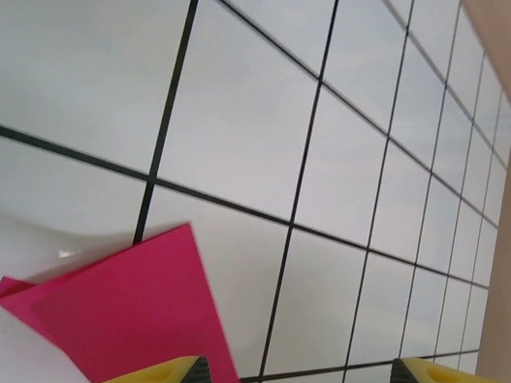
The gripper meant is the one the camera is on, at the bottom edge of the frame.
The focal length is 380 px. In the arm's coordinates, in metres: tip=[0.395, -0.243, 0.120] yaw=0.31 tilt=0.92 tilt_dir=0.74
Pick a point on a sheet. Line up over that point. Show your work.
Sheet: at (122, 301)
Spot straight below the gripper: (103, 295)
Error right in the picture: about 0.008 m
Error up in the picture: about -0.005 m
Picture right, in the arm's axes = (cos(yaw), sin(yaw)) = (cos(0.31), sin(0.31)) = (0.952, 0.305)
Picture up, in the arm's axes = (-sin(yaw), cos(yaw)) = (-0.305, 0.952)
Move = error right * picture right + error up * picture up = 0.008 * (0.952, 0.305) + (-0.005) * (-0.305, 0.952) = (0.009, -0.002) m
Target = tip + move = (0.395, -0.243) + (0.009, -0.002) = (0.404, -0.245) m
Distance to move = sqrt(0.009^2 + (-0.002)^2) = 0.009 m
Lined up before the move (within 0.02 m)? 0.009 < 0.02, so yes
